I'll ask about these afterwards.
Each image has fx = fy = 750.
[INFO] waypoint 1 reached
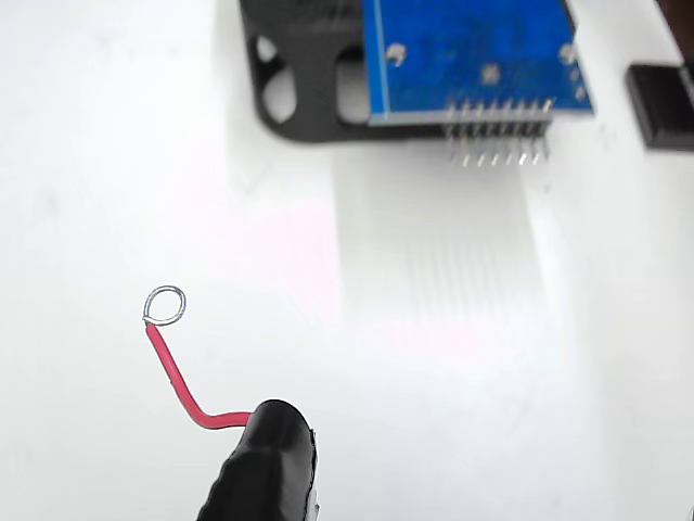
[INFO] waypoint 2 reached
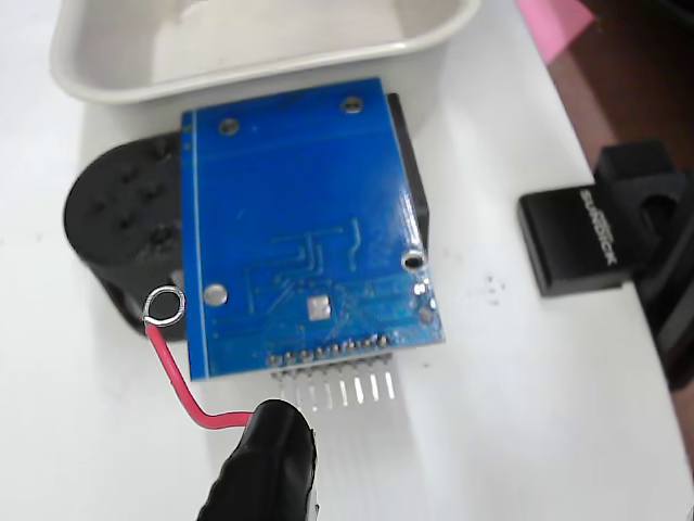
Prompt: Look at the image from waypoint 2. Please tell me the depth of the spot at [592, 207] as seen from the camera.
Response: 32.4cm

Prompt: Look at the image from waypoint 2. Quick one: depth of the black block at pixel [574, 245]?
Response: 31.5cm

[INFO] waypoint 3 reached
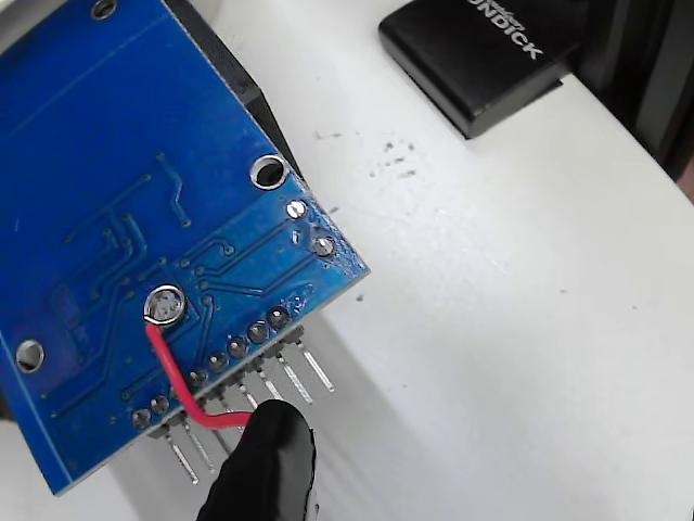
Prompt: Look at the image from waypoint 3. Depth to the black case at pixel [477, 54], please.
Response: 22.0cm

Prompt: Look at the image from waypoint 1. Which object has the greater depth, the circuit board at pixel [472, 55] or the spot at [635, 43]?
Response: the spot at [635, 43]

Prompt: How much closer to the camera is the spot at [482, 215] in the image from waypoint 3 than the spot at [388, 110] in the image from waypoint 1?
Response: 4.6cm

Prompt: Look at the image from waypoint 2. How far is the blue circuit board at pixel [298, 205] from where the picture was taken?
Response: 25.9cm

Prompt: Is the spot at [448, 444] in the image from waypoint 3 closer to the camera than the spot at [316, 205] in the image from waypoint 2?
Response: yep

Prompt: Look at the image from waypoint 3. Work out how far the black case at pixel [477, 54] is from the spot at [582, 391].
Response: 10.6cm

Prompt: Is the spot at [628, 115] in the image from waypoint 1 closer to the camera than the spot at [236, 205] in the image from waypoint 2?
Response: nope

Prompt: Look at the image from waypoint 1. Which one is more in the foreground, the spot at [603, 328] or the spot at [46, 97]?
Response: the spot at [603, 328]

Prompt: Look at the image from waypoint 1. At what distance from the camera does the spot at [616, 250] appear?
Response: 32.7cm

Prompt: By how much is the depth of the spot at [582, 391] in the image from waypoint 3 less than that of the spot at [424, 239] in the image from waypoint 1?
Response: 12.6cm

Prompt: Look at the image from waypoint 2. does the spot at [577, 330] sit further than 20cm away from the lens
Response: yep

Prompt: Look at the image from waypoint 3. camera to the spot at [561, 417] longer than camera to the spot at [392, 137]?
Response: nope

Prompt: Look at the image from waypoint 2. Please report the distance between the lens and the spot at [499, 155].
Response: 35.9cm

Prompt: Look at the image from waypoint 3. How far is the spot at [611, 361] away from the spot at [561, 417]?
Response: 2.2cm

